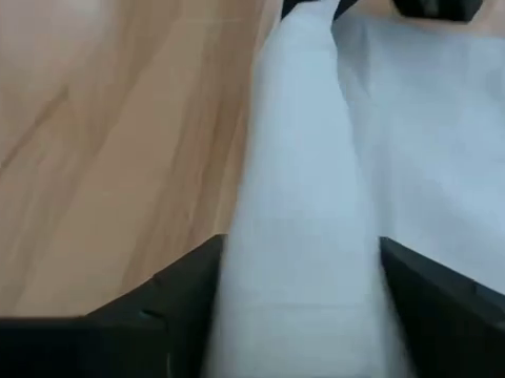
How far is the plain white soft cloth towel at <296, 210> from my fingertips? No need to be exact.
2 cm away.
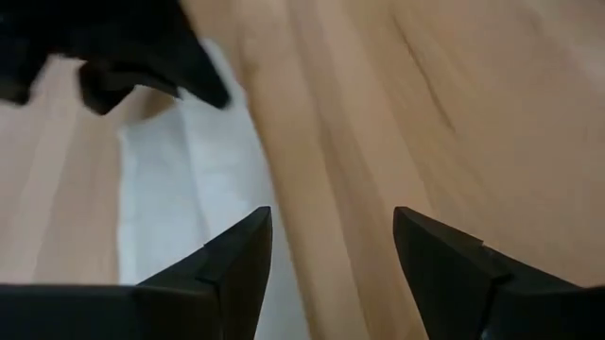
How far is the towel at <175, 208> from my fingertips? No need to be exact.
15 cm away.
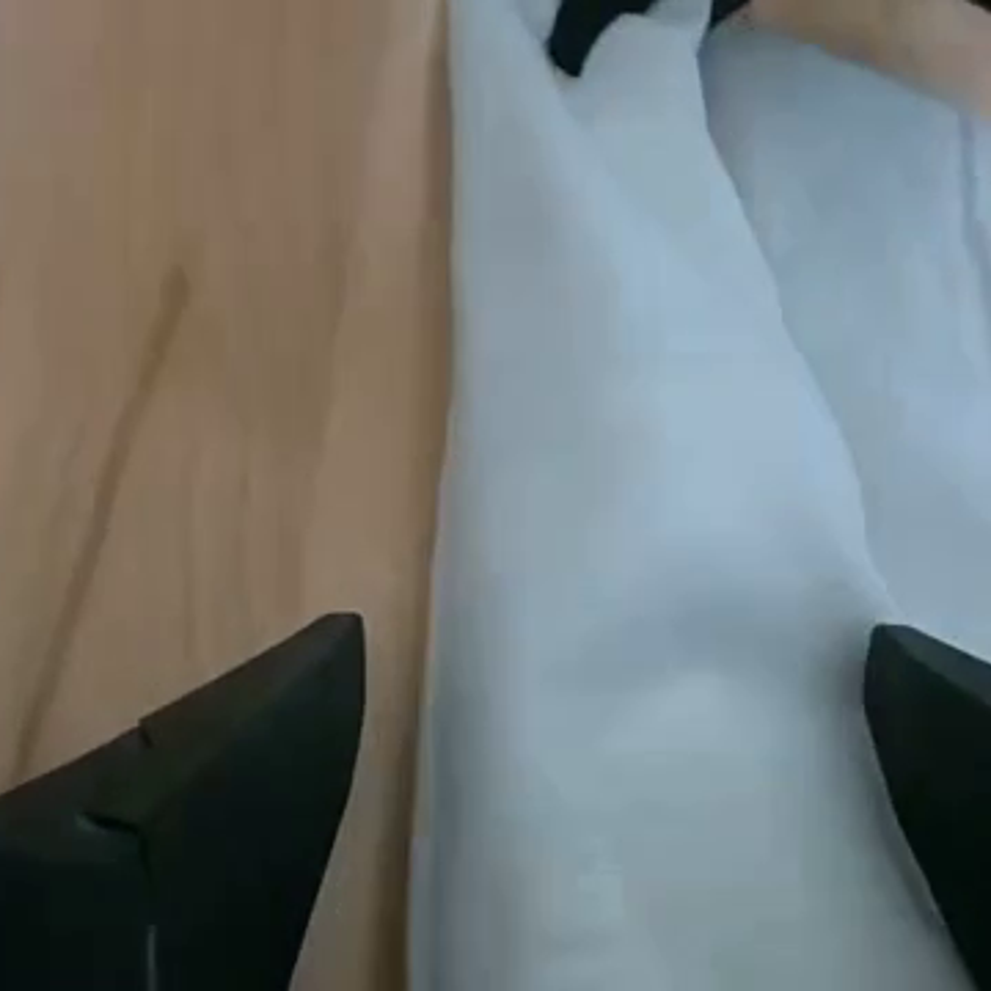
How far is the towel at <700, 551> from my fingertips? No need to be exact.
2 cm away.
